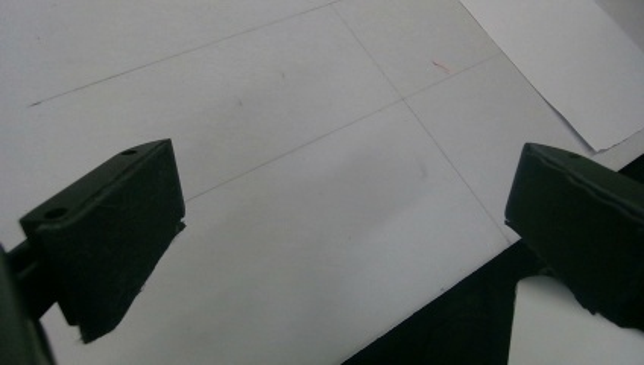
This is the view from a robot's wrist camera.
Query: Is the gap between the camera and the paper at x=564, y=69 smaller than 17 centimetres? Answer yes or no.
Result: No.
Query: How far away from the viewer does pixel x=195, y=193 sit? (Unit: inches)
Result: Estimated at 6.8 inches.
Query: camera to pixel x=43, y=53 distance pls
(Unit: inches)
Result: Depth: 7.6 inches.
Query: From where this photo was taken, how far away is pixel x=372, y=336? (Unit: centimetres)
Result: I'd estimate 15.8 centimetres.
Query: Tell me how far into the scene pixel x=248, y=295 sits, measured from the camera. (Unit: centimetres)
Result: Roughly 15.8 centimetres.
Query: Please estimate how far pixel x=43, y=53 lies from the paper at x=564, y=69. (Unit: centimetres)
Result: Estimated: 34.4 centimetres.
